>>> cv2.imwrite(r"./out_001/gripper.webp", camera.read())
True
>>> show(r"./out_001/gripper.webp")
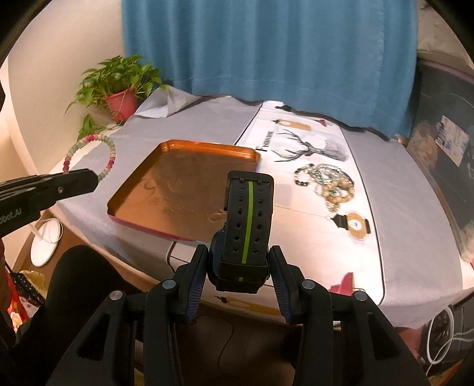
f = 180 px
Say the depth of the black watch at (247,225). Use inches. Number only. 3.3
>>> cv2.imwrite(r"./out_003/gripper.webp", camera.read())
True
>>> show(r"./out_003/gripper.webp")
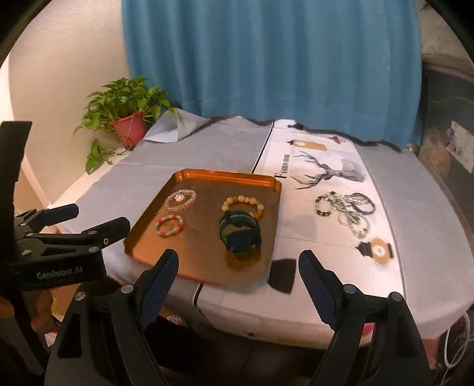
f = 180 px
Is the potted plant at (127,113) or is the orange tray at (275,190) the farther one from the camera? potted plant
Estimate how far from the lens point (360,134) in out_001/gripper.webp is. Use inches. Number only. 22.2
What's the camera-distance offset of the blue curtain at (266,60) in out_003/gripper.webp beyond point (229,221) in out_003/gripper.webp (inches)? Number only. 10.6
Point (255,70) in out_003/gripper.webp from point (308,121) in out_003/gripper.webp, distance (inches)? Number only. 10.8
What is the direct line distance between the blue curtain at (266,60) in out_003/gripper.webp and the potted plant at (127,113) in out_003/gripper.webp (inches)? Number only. 22.3
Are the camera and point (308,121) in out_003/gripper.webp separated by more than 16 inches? Yes
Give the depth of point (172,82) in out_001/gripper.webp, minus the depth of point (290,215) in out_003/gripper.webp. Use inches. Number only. 12.7
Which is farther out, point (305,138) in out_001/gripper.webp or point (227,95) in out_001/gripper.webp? point (227,95) in out_001/gripper.webp
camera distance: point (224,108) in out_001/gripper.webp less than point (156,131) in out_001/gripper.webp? No
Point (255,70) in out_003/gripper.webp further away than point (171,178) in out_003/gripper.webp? Yes
